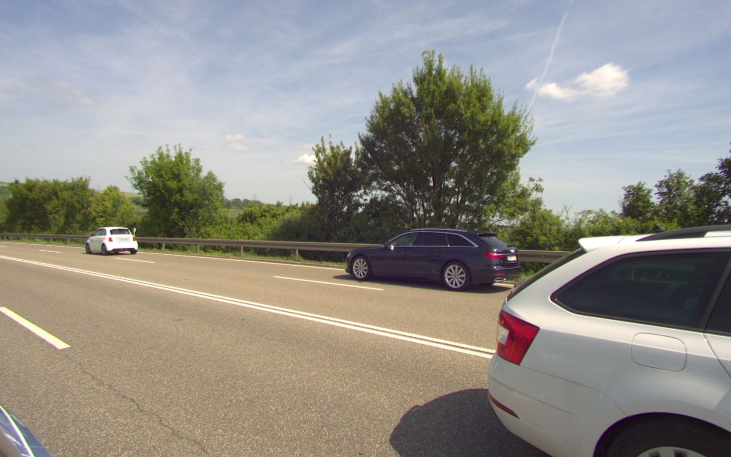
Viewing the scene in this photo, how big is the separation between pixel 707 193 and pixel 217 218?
80.7 feet

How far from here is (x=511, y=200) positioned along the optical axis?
16.6 meters

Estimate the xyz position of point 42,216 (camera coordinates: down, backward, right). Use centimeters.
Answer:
(-135, -4804, -3769)

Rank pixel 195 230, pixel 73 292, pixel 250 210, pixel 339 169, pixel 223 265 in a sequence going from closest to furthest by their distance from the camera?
pixel 73 292, pixel 223 265, pixel 339 169, pixel 250 210, pixel 195 230

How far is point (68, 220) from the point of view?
4171cm

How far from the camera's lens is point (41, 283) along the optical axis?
11390 millimetres

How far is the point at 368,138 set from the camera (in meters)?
18.3

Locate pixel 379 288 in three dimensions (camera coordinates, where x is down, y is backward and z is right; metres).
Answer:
(1.44, -10.49, 0.34)

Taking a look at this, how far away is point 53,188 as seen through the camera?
46163 millimetres

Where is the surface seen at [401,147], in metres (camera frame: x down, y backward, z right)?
(-3.23, -17.17, 1.47)

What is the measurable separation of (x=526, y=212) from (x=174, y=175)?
2422 cm

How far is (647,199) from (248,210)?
66.7 ft

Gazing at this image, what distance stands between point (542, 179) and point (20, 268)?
1987 cm

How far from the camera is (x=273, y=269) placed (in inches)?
608

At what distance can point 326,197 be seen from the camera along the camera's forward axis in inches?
816

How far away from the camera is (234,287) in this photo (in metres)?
10.6

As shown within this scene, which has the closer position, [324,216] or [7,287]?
[7,287]

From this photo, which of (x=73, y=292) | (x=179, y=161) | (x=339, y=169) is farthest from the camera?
(x=179, y=161)

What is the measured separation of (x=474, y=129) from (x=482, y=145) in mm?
654

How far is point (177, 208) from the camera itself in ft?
96.8

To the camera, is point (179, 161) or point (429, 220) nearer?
point (429, 220)

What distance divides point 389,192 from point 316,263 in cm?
476

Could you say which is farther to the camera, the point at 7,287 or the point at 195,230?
the point at 195,230
